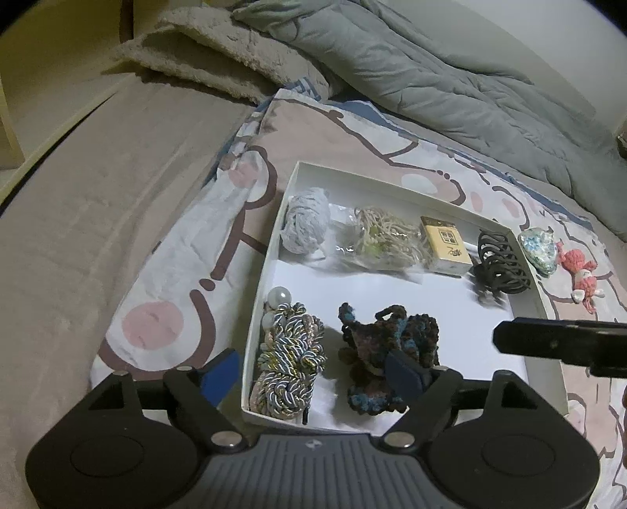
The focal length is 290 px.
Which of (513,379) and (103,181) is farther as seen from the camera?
(103,181)

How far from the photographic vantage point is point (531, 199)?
0.495 metres

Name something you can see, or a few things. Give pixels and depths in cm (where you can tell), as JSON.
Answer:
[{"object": "white lace ball", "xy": [306, 223]}, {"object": "yellow packet", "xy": [445, 245], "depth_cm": 31.4}, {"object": "white shallow box", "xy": [353, 180], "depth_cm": 32.4}]

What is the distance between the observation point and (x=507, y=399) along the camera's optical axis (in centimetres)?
7.7

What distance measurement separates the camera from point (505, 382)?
8.1cm

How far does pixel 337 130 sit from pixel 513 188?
0.391 metres

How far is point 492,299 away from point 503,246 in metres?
0.076

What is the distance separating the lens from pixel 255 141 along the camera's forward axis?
340 mm

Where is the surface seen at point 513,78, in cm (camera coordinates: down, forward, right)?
(-79.3, 69.9, 76.8)

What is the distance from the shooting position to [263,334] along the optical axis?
21.4cm

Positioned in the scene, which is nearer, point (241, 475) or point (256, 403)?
point (241, 475)

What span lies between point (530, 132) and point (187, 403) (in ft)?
3.269

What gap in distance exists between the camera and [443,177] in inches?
17.40

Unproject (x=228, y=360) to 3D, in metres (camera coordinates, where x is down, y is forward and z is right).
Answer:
(0.035, 0.131, -0.040)

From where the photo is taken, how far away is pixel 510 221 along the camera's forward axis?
0.437m

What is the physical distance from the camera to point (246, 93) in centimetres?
46.3

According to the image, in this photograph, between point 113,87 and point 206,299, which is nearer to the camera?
point 206,299

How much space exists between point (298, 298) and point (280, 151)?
0.699 ft
